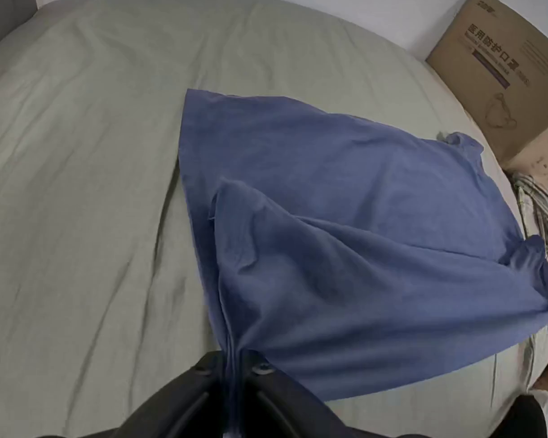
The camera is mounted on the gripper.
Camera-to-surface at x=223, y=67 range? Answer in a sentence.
From the viewpoint of this photo, the surface at x=223, y=67 is 12.8 inches away.
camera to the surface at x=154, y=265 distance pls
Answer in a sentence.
The surface at x=154, y=265 lies at roughly 6.8 inches from the camera.
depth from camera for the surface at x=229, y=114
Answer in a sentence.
From the viewpoint of this photo, the surface at x=229, y=114 is 10.5 inches away.
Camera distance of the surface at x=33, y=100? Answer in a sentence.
The distance between the camera and the surface at x=33, y=100 comes out to 8.2 inches.
